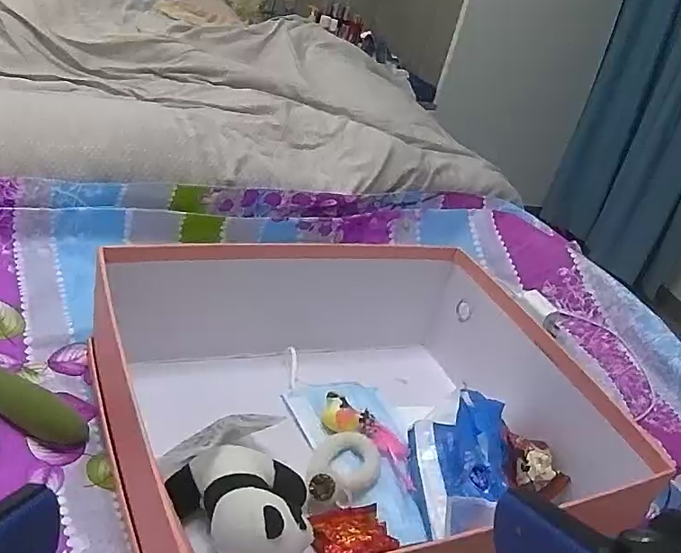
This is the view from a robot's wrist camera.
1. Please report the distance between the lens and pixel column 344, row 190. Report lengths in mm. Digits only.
928
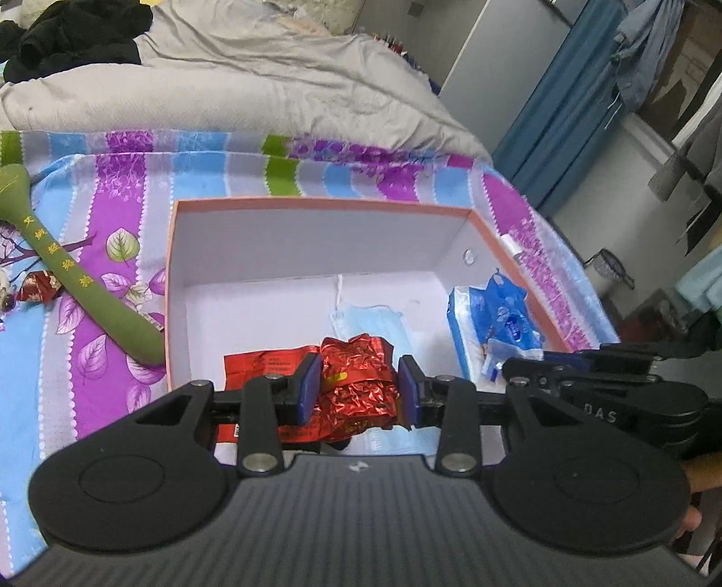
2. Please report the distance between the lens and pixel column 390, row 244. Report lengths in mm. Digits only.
410
